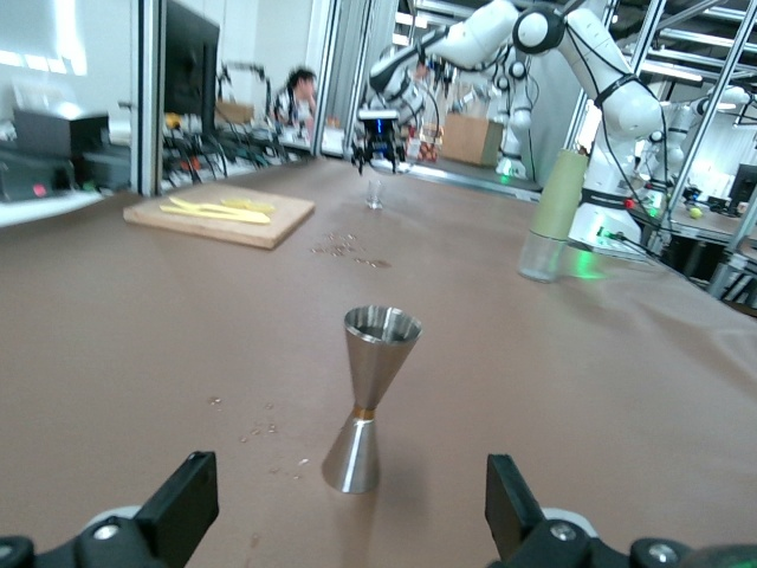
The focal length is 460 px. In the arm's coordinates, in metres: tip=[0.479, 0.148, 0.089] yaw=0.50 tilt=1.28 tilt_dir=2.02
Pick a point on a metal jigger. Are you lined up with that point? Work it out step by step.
Metal jigger: at (350, 460)
Where the gripper would land if lowered straight down: below the picture
Offset right in the picture ≈ 0.005 m
Offset up in the picture ≈ 0.108 m
Picture right, in the arm's axes = (cos(yaw), sin(yaw)) = (cos(0.50), sin(0.50)) = (0.878, 0.479)
Picture up, in the arm's axes = (-sin(yaw), cos(yaw)) = (-0.479, 0.878)
Move = offset right × picture right + offset up × picture up = 0.005 × (0.878, 0.479) + 0.108 × (-0.479, 0.878) = (-0.047, 0.097) m
New position = tip + move = (0.479, 0.148) + (-0.047, 0.097) = (0.432, 0.245) m
Distance to move = √((-0.047)² + 0.097²) = 0.108 m
Lined up (within 0.02 m)? 0.108 ≥ 0.02, so no
